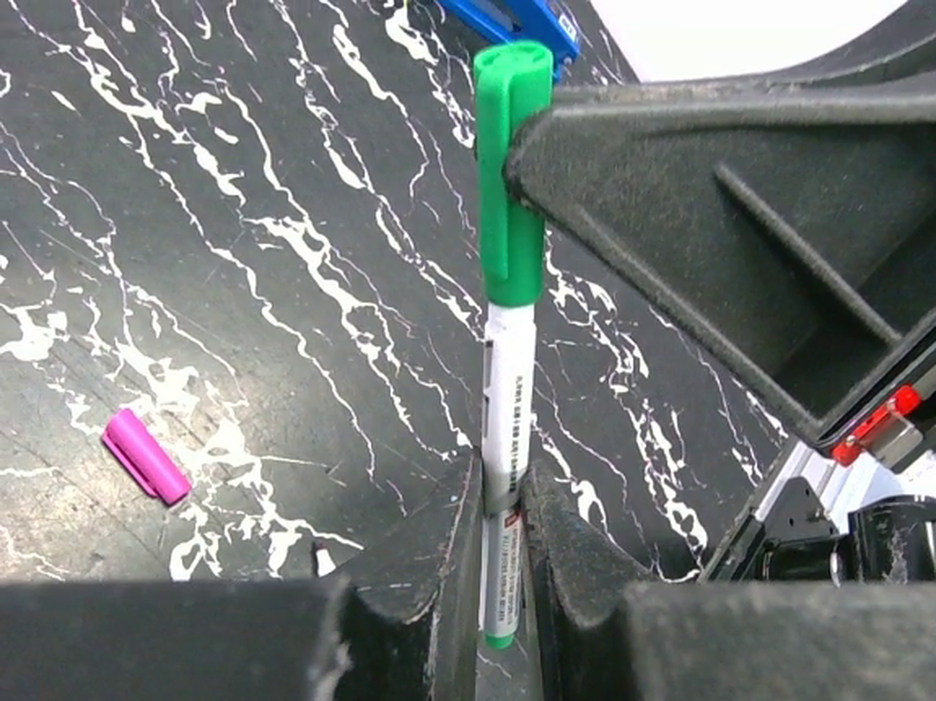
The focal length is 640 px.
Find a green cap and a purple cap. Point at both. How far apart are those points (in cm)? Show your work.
Green cap: at (515, 72), depth: about 9.4 cm
Purple cap: at (124, 438), depth: about 25.0 cm
Difference across the image: about 16.6 cm
Depth difference = 25.0 - 9.4 = 15.6 cm
Distance = sqrt(difference across the image^2 + depth difference^2) = sqrt(16.6^2 + 15.6^2) = 22.8 cm
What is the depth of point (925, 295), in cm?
11.7
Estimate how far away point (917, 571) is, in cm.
36.0
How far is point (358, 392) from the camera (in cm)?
32.6
